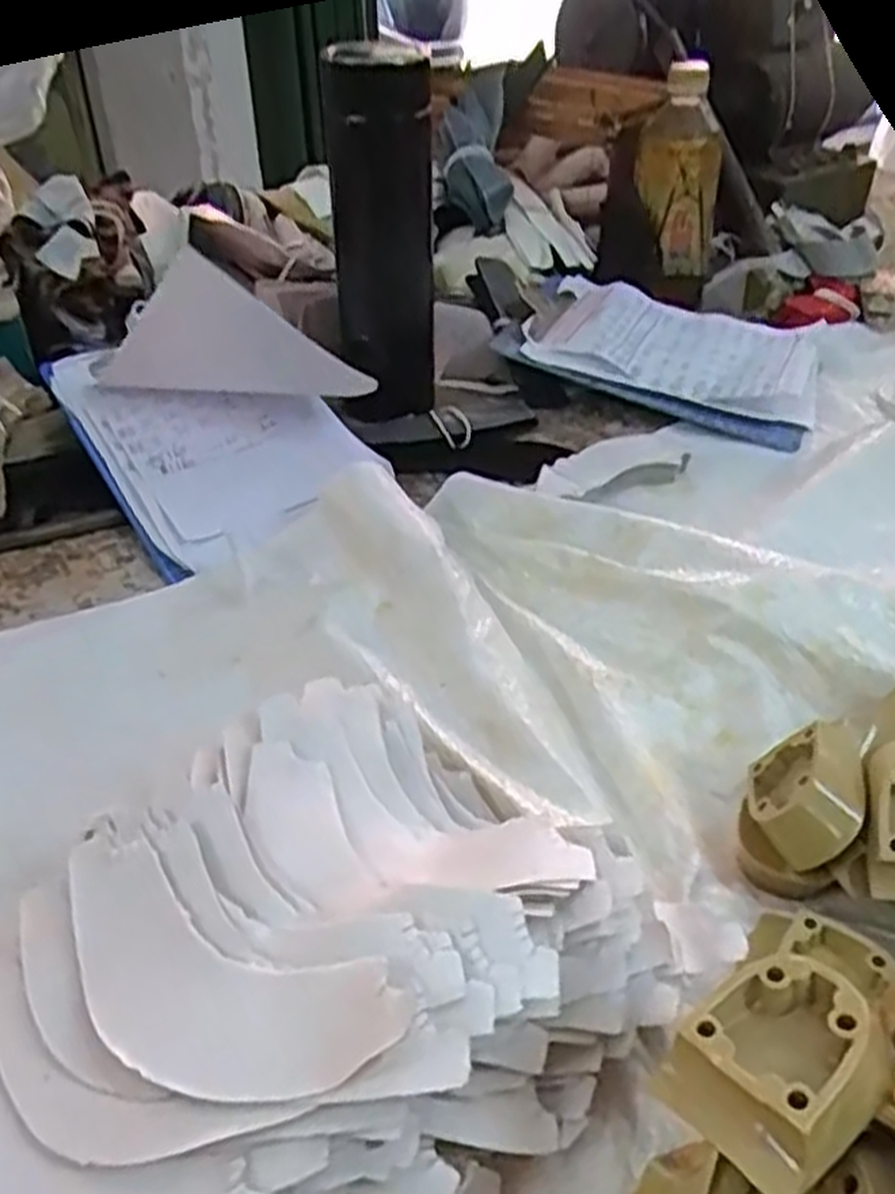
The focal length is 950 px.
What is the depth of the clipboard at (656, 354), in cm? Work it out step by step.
Edges: (500, 331), (815, 410)
Real span: about 23.7 cm
Span in the image = sqrt((815 - 500)^2 + (410 - 331)^2) = 325 px
Depth = focal length * real span / span in the image = 950 * 23.7 / 325 = 69.3 cm
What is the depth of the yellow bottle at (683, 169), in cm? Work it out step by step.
Edges: (694, 59), (666, 277)
Real span: about 17.8 cm
Span in the image = sqrt((694 - 666)^2 + (277 - 59)^2) = 220 px
Depth = focal length * real span / span in the image = 950 * 17.8 / 220 = 76.9 cm
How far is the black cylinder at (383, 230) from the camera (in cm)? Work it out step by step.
Edges: (374, 40), (388, 420)
Real span: about 24.1 cm
Span in the image = sqrt((388 - 374)^2 + (420 - 40)^2) = 380 px
Depth = focal length * real span / span in the image = 950 * 24.1 / 380 = 60.2 cm
